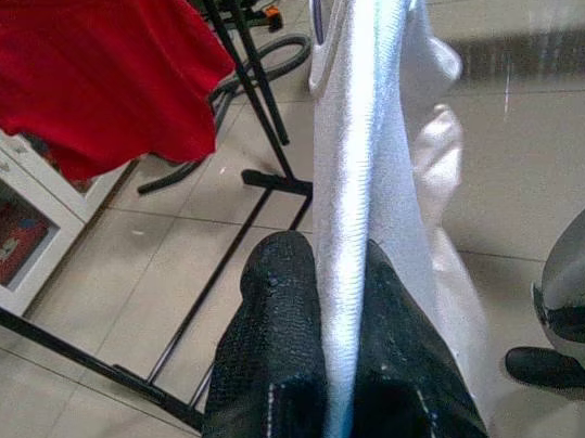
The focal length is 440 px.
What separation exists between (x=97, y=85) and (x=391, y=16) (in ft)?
2.51

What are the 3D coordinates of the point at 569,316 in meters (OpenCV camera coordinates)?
(0.309, 0.109, 0.499)

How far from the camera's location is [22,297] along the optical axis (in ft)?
3.89

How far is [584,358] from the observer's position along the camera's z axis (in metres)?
0.58

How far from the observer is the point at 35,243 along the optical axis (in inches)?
49.68

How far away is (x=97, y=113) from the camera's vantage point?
761 millimetres

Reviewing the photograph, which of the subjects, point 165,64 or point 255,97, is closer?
point 165,64

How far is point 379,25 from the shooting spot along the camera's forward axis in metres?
0.08

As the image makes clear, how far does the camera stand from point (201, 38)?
2.492ft

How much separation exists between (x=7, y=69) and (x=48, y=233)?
0.72 m

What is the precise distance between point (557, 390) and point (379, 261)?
0.88 metres

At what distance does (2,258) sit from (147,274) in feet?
1.32

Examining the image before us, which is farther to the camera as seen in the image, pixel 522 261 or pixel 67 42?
pixel 522 261

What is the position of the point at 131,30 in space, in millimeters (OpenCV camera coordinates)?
(-259, -303, 705)

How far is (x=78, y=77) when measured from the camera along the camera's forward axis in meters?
0.72

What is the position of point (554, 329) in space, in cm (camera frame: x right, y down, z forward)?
(31.1, 13.1, 53.0)

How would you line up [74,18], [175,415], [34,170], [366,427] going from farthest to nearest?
[34,170], [175,415], [74,18], [366,427]

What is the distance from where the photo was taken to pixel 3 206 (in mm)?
1183

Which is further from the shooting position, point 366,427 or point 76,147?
point 76,147

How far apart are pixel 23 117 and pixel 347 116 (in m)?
0.80

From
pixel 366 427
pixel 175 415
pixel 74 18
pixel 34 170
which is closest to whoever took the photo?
pixel 366 427

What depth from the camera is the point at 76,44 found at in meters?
0.69
